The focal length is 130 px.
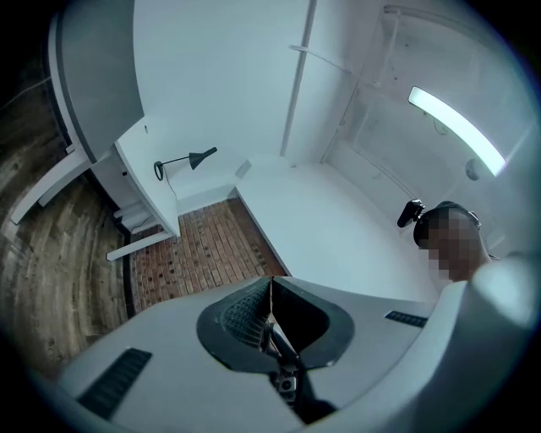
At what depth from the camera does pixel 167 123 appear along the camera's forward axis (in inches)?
26.07

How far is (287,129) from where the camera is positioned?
1.240m

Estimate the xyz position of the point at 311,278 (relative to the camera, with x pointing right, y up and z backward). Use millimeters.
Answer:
(304, -460, -836)

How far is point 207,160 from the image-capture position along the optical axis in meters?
1.081

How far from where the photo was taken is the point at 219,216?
3.986 ft

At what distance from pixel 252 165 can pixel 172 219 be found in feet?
2.889

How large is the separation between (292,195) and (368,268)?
3.350ft

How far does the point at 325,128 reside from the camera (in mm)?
1409

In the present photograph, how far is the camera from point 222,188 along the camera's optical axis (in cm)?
125.0

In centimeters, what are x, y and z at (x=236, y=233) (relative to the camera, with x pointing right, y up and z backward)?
(-30.0, -17.1, -112.7)

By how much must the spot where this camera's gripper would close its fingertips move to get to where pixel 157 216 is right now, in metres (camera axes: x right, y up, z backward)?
(-0.680, 0.047, -0.512)

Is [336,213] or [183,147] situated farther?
[336,213]

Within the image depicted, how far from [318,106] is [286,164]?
77.6 centimetres

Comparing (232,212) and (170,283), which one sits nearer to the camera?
(170,283)

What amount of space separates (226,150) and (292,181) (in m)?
0.820

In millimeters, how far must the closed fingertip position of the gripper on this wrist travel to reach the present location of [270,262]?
956

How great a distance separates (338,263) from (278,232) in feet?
1.828

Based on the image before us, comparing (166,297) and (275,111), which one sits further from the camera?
(275,111)

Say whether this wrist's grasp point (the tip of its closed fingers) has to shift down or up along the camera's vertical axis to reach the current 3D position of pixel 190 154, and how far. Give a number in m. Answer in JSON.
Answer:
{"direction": "up", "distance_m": 0.493}

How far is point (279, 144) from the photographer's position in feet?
4.483

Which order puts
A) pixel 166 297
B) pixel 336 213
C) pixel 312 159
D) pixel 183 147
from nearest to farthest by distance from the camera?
pixel 166 297, pixel 183 147, pixel 336 213, pixel 312 159

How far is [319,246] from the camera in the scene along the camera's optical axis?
1.001m

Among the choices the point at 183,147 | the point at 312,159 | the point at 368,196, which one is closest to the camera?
the point at 183,147

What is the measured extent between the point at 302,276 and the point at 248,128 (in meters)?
1.343

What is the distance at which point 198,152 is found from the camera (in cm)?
97.5

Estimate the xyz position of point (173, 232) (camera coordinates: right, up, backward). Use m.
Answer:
(-0.686, -0.130, -0.785)

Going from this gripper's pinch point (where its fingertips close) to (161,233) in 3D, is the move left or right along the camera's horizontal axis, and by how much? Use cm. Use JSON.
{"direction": "left", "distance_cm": 80.4}
